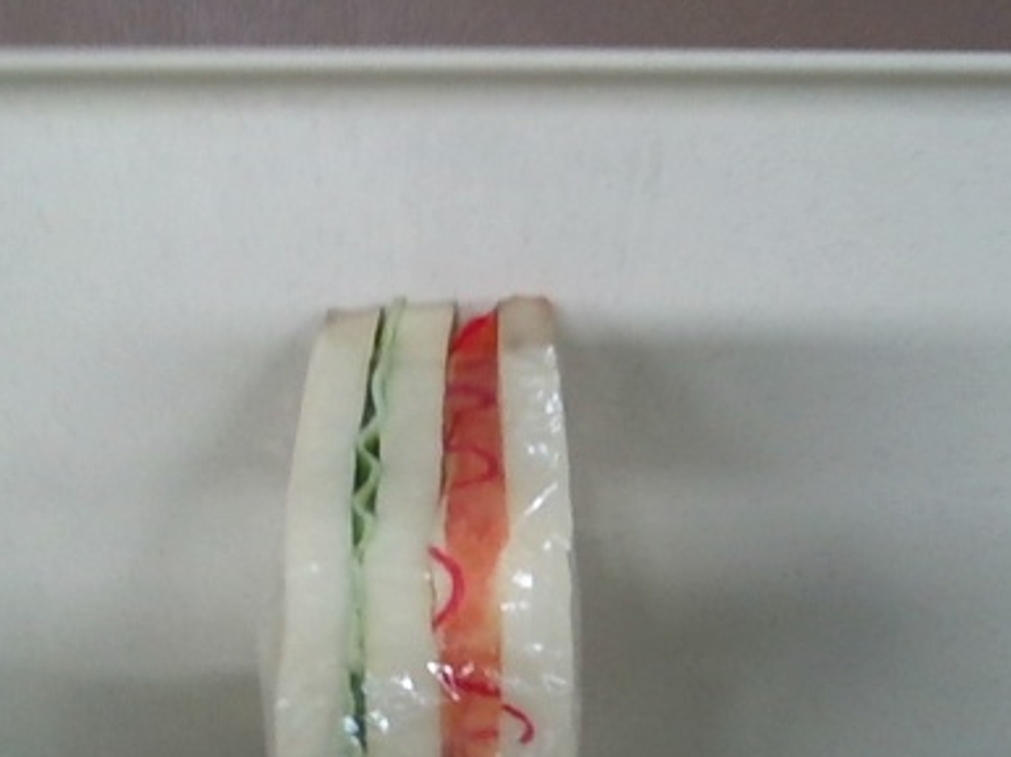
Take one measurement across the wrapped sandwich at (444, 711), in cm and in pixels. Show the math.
True span: about 4.6 cm
Edges: (268, 711), (580, 711)
Apparent span = 580 - 268 = 312 px
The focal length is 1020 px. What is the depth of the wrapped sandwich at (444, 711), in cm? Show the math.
Depth = focal length * true span / apparent span = 1020 * 4.6 / 312 = 15.0 cm
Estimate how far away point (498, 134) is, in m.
0.199
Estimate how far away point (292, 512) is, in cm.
16.2
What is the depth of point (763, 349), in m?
0.213
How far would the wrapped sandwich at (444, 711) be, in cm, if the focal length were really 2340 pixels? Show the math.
Depth = focal length * true span / apparent span = 2340 * 4.6 / 312 = 34.5 cm
